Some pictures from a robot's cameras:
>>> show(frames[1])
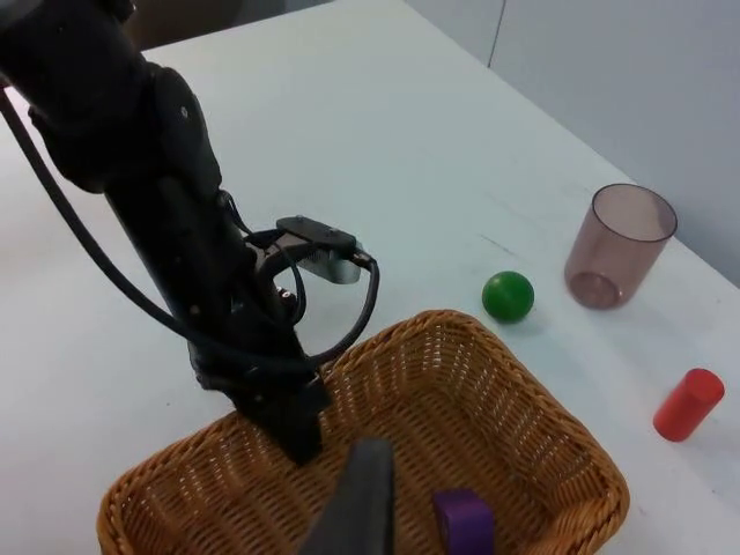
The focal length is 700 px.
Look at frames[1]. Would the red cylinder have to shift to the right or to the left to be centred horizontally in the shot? left
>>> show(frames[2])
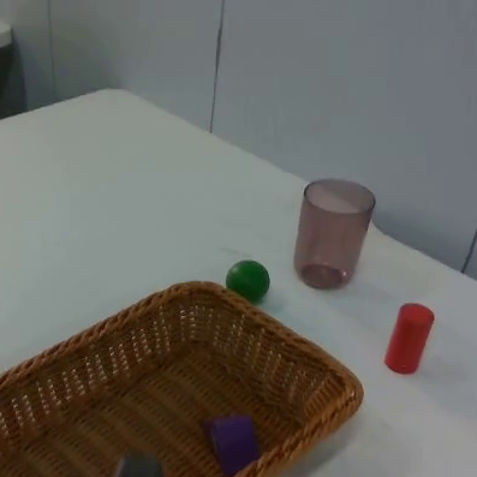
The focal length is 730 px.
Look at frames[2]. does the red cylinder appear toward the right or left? right
